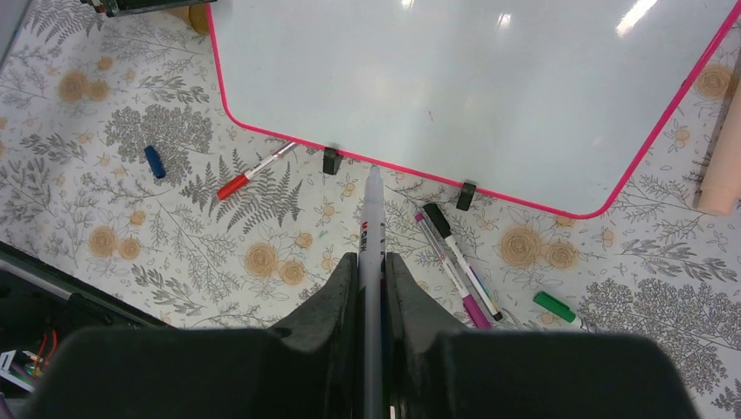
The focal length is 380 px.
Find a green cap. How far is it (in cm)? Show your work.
Position in the image: (543, 298)
Opposite edges: (536, 295), (575, 318)
Size in pixels = √((575 - 536)² + (318 - 295)²) = 45 px
True size ≈ 4.3 cm
Distance = focal length × true size / size in pixels = 380 × 4.3 / 45 = 36.3 cm
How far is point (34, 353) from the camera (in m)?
0.464
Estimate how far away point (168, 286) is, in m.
0.453
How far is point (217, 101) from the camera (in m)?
0.472
